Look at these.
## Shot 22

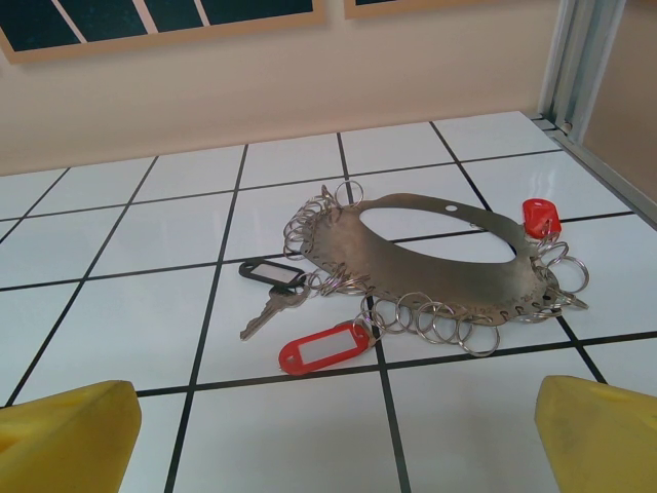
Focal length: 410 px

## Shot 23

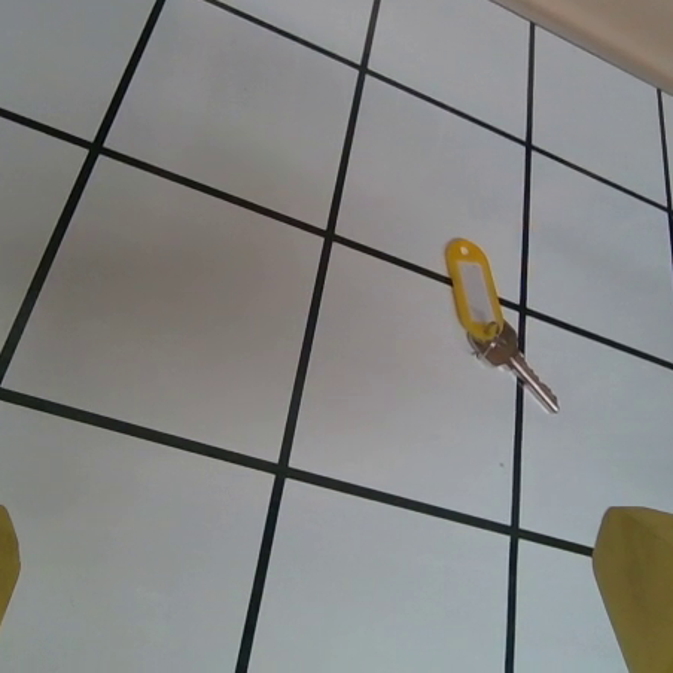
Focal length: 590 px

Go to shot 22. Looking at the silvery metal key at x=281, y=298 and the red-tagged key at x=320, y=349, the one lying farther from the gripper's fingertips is the silvery metal key.
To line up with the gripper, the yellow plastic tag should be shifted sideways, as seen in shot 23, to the left.
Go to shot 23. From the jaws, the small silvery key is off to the right as seen in the photo.
